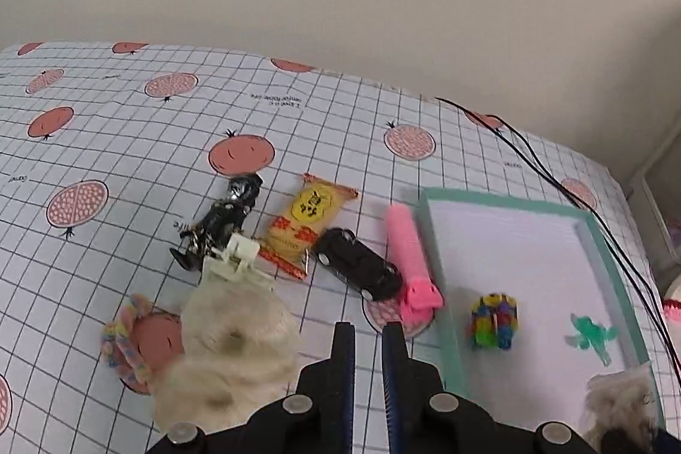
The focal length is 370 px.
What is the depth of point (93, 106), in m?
0.362
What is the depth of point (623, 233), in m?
0.437
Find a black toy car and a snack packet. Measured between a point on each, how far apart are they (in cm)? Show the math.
Black toy car: pixel (336, 250), depth ≈ 28.5 cm
Snack packet: pixel (296, 228), depth ≈ 29.0 cm
Gap across the image ≈ 3.6 cm
Depth gap = 29.0 − 28.5 = 0.5 cm
Total distance = √(gap across the image² + depth gap²) = √(3.6² + 0.5²) = 3.6 cm
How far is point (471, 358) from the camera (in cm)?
28.1
